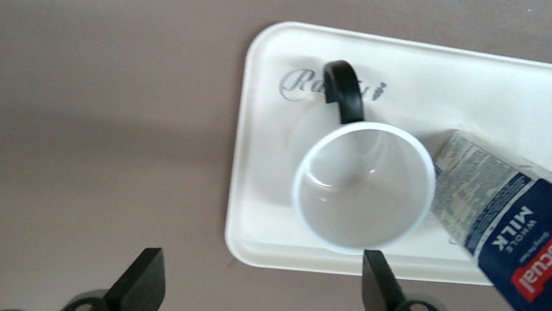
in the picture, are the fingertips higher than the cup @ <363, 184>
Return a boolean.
False.

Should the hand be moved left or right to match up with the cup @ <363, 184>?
Right.

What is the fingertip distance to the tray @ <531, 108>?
0.287 meters.

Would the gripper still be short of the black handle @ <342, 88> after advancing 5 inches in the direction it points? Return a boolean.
False

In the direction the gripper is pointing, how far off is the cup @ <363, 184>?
0.164 meters.

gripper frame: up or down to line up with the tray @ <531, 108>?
Up.

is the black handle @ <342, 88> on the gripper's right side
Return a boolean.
True

